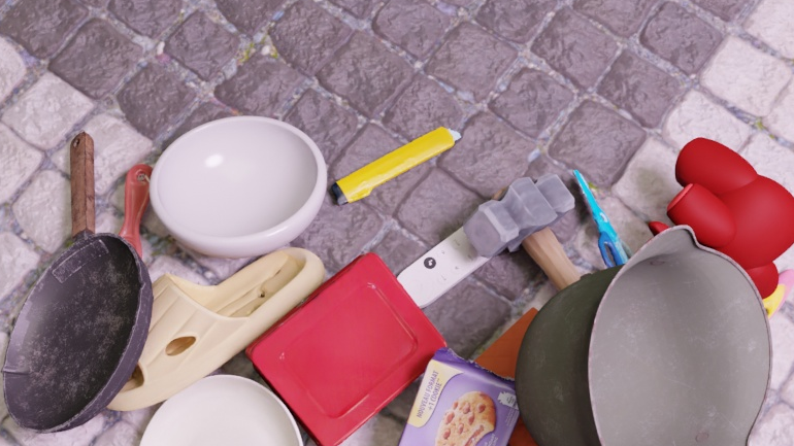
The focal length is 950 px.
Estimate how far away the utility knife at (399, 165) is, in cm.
100.5
